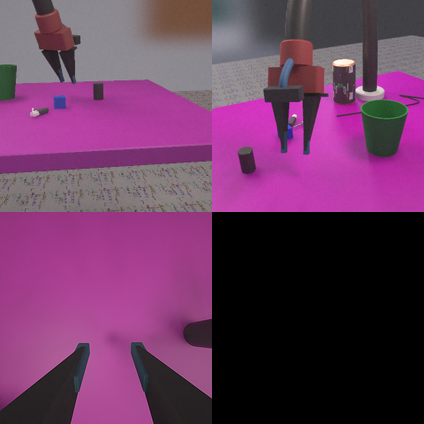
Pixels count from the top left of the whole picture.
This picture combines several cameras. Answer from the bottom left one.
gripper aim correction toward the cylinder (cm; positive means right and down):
(8.2, -0.8)
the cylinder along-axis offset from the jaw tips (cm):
1.4
